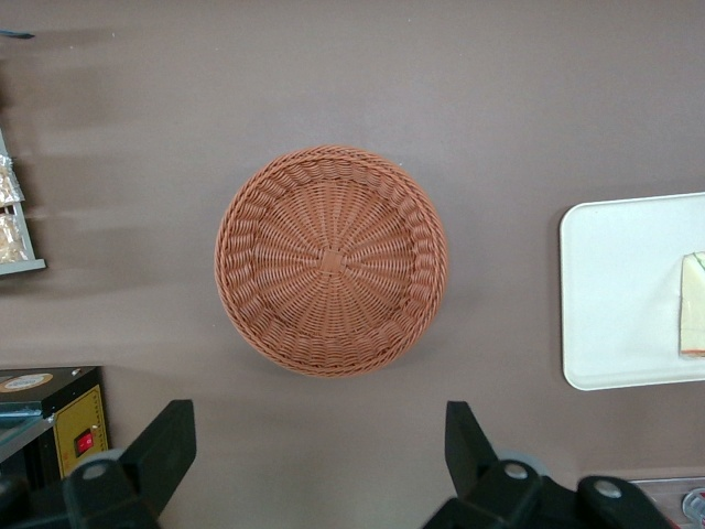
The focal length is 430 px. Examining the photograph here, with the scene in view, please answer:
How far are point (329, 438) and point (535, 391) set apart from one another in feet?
1.007

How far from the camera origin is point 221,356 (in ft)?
2.001

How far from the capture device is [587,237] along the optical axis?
0.583 metres

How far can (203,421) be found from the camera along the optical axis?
624 mm

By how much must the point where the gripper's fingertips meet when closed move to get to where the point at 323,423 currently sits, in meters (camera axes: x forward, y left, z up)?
(0.460, 0.035, -0.172)

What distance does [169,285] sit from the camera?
0.597 m

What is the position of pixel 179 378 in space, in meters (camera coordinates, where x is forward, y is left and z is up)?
(0.615, 0.255, -0.156)

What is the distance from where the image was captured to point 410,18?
1.795 ft

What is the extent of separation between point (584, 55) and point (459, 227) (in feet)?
0.892

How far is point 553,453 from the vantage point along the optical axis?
0.628 meters

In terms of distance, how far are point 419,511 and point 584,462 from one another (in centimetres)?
25.6

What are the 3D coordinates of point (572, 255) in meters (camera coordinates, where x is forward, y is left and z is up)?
(0.586, -0.299, 0.021)

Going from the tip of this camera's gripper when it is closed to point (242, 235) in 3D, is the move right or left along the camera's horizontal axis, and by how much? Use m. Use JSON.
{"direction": "left", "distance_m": 0.134}

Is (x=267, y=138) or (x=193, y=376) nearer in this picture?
(x=267, y=138)

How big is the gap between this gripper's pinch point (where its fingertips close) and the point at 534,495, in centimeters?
8.6

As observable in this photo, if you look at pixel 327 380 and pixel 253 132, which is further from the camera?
pixel 327 380

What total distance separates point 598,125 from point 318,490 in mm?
650

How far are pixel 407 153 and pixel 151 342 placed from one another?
44.5cm

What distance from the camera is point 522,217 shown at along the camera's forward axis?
1.907ft

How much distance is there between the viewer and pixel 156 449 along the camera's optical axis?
4.71 inches

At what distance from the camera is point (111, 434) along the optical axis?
628 mm

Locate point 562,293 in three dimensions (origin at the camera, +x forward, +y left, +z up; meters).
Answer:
(0.594, -0.289, -0.033)

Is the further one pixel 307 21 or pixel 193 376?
pixel 193 376

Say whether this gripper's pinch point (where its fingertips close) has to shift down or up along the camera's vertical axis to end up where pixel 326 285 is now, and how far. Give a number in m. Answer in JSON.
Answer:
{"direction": "up", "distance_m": 0.031}

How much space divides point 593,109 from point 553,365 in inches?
13.91
